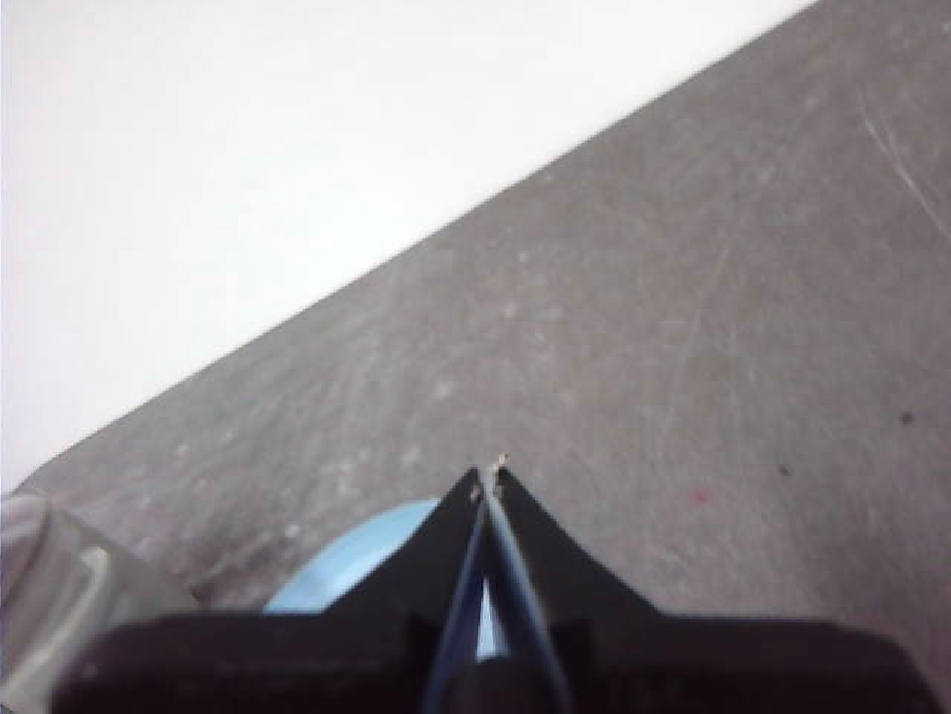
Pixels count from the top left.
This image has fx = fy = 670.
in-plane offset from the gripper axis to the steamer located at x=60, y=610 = left: 19.5 centimeters, then down: 14.7 centimeters
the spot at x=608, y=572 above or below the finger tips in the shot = below
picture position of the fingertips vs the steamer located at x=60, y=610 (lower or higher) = higher
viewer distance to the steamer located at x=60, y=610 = 30.6 centimeters
